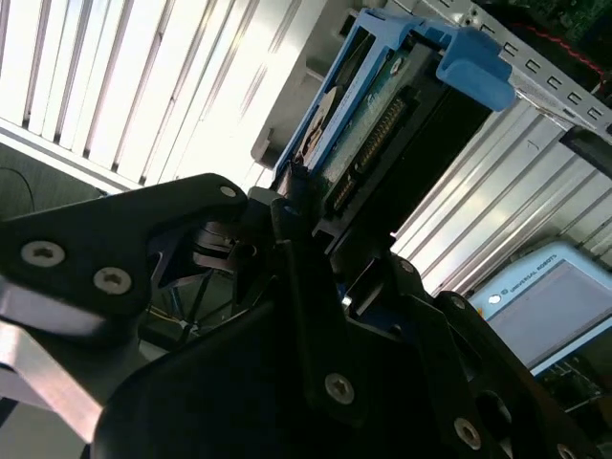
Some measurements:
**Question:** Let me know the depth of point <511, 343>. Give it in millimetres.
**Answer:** 625

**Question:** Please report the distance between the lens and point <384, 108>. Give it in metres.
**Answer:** 0.11

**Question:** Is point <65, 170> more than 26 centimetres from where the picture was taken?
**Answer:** yes

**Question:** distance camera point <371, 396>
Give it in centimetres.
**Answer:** 7

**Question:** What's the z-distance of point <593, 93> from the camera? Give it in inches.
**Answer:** 11

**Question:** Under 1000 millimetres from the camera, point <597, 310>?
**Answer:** yes

